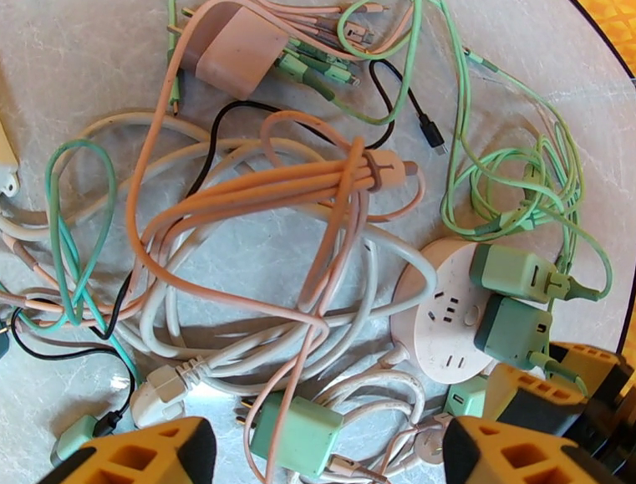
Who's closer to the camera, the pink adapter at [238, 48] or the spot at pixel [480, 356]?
The pink adapter at [238, 48] is closer to the camera.

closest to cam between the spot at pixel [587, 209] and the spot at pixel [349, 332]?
It looks like the spot at pixel [349, 332] is nearer.

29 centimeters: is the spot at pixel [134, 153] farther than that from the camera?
No

